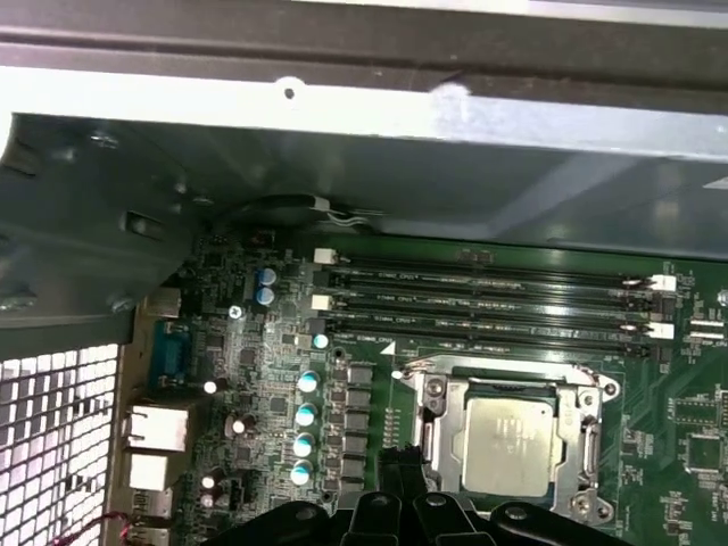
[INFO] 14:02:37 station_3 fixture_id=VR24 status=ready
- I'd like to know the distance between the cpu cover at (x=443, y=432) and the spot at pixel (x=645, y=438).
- 95 millimetres.
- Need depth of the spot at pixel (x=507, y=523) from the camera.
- 100 millimetres.
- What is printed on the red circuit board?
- The circuit board is green, not red.
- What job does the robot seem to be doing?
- It seems to be working on the computer's processor socket.
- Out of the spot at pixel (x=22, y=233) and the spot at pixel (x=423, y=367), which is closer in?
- The spot at pixel (x=22, y=233).
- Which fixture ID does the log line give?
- The log line gives the fixture ID as VR24.
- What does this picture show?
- It shows the inside of a computer case, with a motherboard holding a processor in its socket and a row of memory slots, and a dark gripper at the bottom edge.
